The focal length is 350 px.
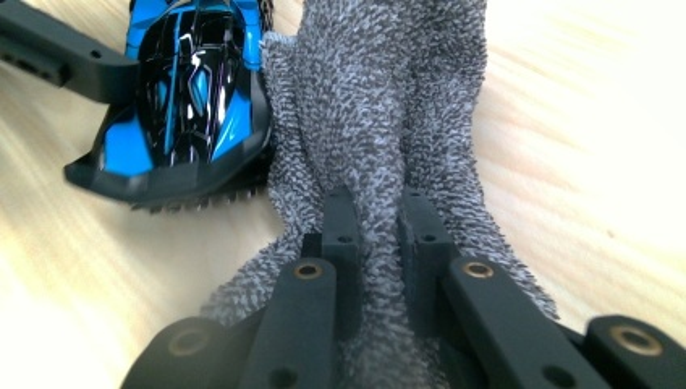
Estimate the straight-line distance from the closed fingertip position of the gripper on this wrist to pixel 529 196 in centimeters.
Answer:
6.5

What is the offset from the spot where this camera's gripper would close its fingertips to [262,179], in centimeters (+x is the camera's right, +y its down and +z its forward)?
(-3.8, -1.2, 1.8)

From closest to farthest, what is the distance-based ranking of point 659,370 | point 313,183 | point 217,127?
point 659,370 < point 313,183 < point 217,127

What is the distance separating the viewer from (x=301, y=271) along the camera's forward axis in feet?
0.20

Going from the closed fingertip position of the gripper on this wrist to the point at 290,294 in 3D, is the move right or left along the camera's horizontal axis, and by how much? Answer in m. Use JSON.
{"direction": "left", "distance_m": 0.017}

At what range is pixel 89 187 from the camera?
0.11m

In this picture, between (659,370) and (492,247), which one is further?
(492,247)

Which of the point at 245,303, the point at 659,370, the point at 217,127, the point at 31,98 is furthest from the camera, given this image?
the point at 31,98

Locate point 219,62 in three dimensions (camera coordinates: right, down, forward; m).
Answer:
(-0.047, -0.051, 0.135)

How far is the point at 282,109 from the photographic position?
11.7 cm

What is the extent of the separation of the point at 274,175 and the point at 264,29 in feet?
0.29

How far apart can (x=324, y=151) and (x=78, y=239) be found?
0.369 feet

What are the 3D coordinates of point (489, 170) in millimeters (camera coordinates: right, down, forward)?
(58, -9, 139)

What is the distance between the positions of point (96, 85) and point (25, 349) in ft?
0.30

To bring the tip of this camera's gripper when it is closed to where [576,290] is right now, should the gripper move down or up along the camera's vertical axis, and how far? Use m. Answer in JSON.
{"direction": "down", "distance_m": 0.025}

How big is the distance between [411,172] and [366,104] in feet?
0.08

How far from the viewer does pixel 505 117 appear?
150 millimetres

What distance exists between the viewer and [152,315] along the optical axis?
121 mm

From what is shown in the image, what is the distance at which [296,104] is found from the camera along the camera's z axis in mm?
107

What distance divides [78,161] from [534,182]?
163 millimetres

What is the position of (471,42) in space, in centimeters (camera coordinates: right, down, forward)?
(3.9, -4.6, 10.6)

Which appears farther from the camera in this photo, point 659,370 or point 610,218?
point 610,218

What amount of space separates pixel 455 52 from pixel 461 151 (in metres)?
0.03

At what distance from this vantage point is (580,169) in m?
0.14

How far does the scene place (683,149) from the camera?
5.37 inches

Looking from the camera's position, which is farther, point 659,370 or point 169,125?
point 169,125

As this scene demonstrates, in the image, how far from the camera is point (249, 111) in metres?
0.12
